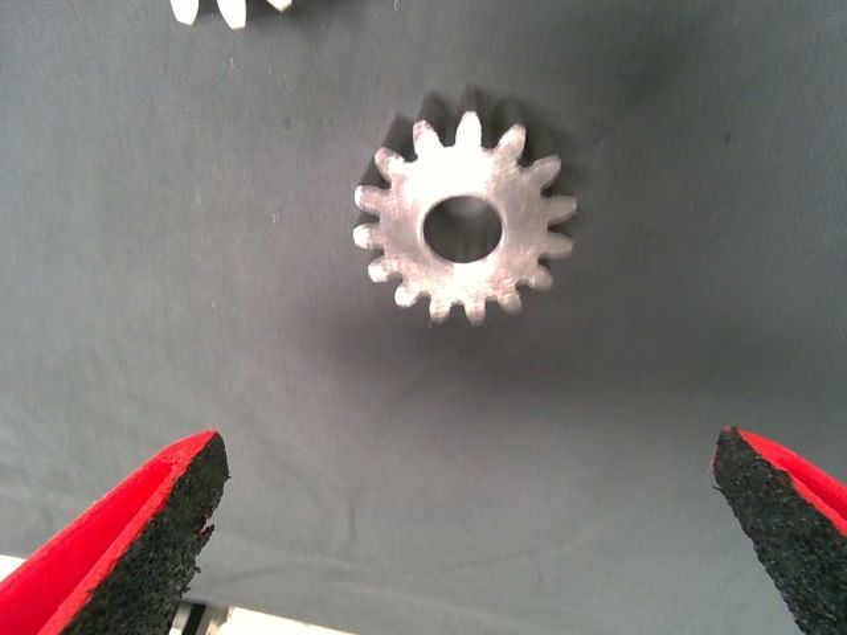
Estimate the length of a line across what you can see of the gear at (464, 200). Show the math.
Actual size ~ 3.7 cm
Endpoints: (461, 303), (468, 111)
Size in the image = sqrt((468 - 461)**2 + (303 - 111)**2) = 192 px
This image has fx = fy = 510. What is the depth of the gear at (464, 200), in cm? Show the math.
Depth = focal length * actual size / size in the image = 510 * 3.7 / 192 = 9.8 cm
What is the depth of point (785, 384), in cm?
14.2
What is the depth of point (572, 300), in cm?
13.2
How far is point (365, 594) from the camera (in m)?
0.22
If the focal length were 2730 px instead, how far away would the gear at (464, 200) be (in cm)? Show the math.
Depth = focal length * actual size / size in the image = 2730 * 3.7 / 192 = 52.6 cm
